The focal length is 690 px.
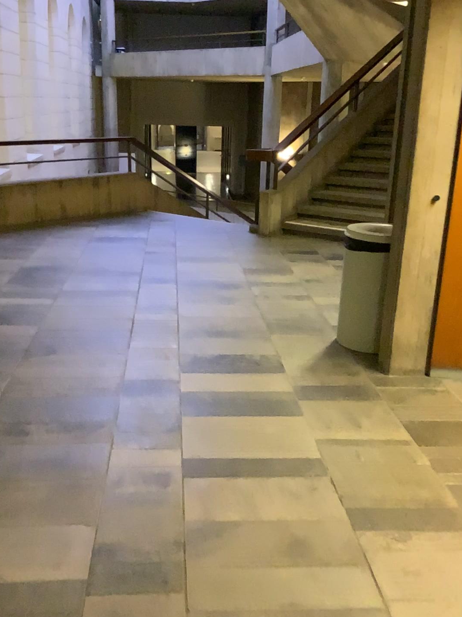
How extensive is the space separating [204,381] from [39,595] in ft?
5.80

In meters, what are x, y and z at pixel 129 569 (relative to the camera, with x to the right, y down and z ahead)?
(-0.32, 0.83, 2.18)

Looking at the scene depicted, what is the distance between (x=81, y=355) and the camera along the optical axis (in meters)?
4.00

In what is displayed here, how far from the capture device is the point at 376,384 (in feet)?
12.3

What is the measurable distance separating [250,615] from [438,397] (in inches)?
77.5

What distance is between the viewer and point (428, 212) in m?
3.65

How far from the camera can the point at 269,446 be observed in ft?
9.92

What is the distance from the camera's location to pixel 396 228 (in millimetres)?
3910

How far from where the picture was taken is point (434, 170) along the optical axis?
3.57 meters

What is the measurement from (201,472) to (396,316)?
1.64 m

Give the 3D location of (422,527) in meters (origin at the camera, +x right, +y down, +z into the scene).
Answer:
(0.69, 0.79, 2.47)

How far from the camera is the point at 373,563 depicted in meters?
2.27

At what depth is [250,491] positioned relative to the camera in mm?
2658

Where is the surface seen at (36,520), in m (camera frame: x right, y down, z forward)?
(-0.69, 0.75, 2.42)

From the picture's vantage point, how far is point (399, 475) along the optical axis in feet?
9.27

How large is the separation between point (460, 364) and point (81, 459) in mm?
2188
